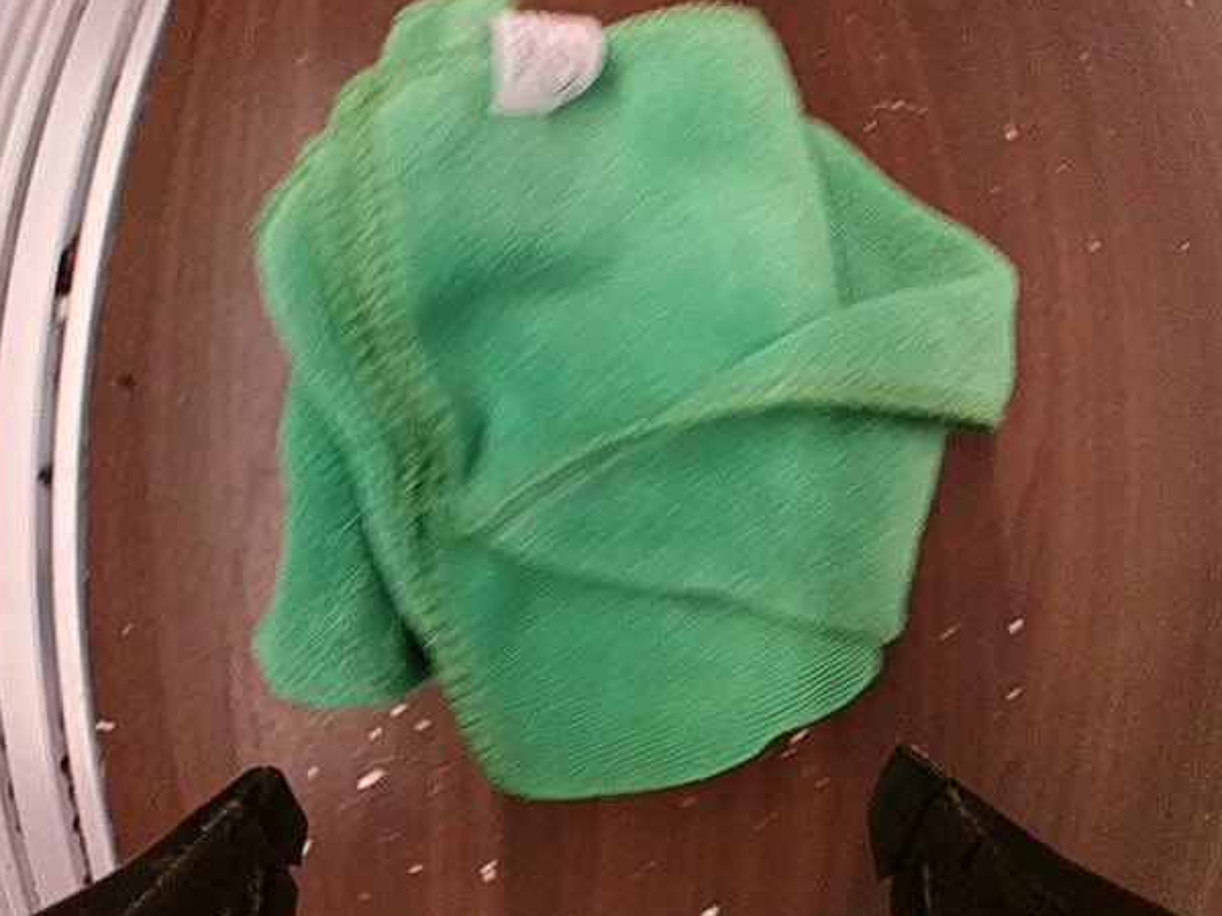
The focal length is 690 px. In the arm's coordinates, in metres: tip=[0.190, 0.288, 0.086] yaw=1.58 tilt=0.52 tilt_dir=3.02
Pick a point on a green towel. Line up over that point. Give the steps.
Green towel: at (639, 358)
Going straight down, the gripper lands at: (578, 748)
Offset right in the picture: about 0.014 m
Offset up in the picture: about 0.077 m
Picture right, in the arm's axes = (cos(yaw), sin(yaw)) = (cos(1.58), sin(1.58)) = (-0.009, 1.000)
Picture up, in the arm's axes = (-sin(yaw), cos(yaw)) = (-1.000, -0.009)
Move = offset right * picture right + offset up * picture up = 0.014 * (-0.009, 1.000) + 0.077 * (-1.000, -0.009) = (-0.077, 0.013) m
Target = tip + move = (0.190, 0.288) + (-0.077, 0.013) = (0.113, 0.301) m
Length of the move = sqrt((-0.077)^2 + 0.013^2) = 0.078 m
Lined up before the move (within 0.02 m)? 0.078 >= 0.02, so no
